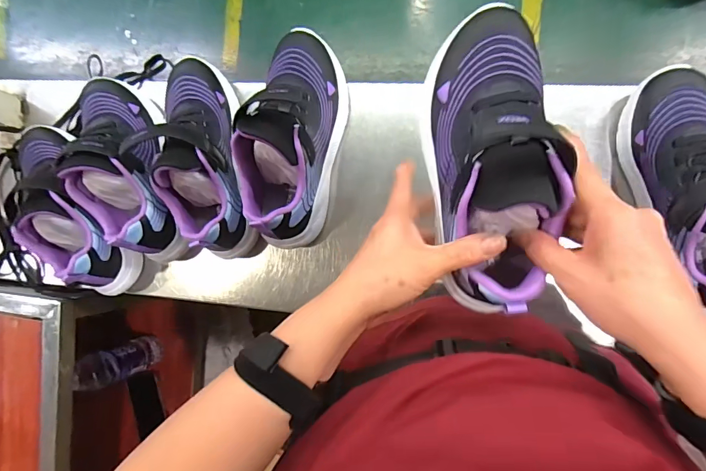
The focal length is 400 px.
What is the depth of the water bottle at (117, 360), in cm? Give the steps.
Edge pixels: (73, 379), (161, 347)
Physical size parallel to the image plane ≈ 18.0 cm
Size in the image = √((161 - 73)² + (379 - 347)²) = 94 px
Depth = focal length · physical size / size in the image = 400 · 18.0 / 94 = 76.6 cm
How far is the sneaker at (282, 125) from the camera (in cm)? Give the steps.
Edge pixels: (310, 29), (264, 239)
Physical size parallel to the image plane ≈ 21.8 cm
Size in the image = √((310 - 264)² + (239 - 29)²) = 215 px
Depth = focal length · physical size / size in the image = 400 · 21.8 / 215 = 40.6 cm
